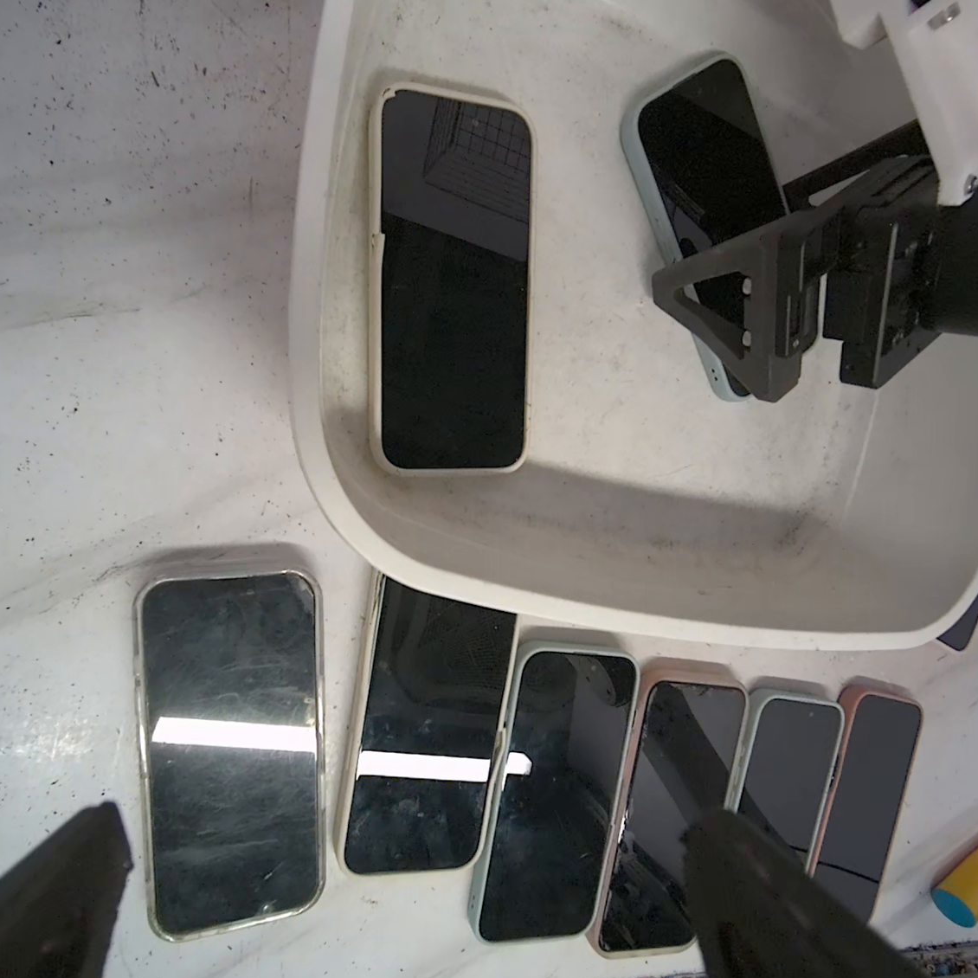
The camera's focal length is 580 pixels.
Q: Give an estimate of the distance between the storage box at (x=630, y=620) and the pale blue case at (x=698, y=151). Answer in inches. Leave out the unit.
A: 8.9
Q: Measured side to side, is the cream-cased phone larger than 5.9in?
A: no
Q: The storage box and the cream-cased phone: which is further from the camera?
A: cream-cased phone
